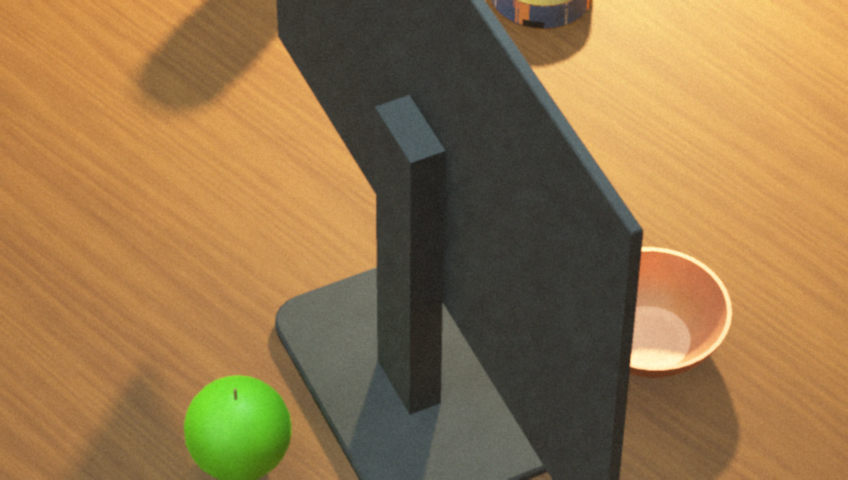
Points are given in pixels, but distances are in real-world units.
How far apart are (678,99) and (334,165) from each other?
281 millimetres

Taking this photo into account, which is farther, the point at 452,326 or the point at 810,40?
the point at 810,40

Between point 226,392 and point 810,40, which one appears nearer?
point 226,392

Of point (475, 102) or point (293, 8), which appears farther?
point (293, 8)

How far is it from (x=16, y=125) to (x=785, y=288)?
2.012 ft

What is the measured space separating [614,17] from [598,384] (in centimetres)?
65.7

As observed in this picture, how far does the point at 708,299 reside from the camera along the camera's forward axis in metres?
2.142

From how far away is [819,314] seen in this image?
7.099 ft

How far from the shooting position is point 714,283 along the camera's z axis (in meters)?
2.135

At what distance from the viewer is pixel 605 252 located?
66.14 inches

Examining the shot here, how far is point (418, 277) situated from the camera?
77.77 inches

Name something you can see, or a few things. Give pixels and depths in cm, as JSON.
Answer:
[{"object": "monitor", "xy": [468, 244], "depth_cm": 191.6}]

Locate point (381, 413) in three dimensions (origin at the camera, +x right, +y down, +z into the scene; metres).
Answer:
(-0.031, 0.125, 2.089)

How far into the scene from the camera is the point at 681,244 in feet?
7.243

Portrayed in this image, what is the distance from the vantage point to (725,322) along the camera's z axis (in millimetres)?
2110

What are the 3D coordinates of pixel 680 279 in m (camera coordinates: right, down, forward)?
(0.190, 0.029, 2.156)

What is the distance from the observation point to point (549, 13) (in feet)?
7.667

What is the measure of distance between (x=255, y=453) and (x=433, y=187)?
24.4 centimetres
